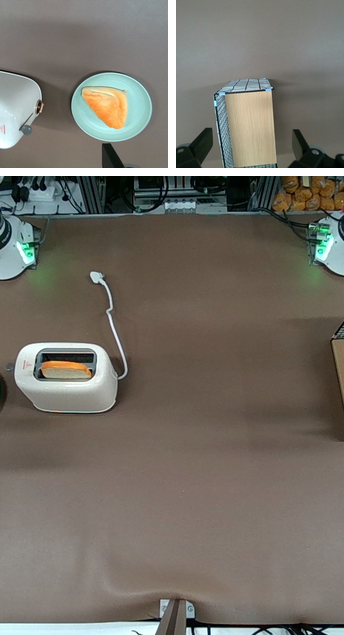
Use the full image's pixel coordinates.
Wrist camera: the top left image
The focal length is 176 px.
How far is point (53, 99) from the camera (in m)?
0.504
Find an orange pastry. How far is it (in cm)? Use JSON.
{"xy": [108, 106], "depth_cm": 42.1}
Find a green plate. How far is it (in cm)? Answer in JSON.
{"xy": [143, 110], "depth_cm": 44.3}
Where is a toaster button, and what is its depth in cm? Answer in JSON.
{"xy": [25, 130], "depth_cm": 37.9}
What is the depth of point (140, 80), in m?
0.429
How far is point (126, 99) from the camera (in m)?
0.433
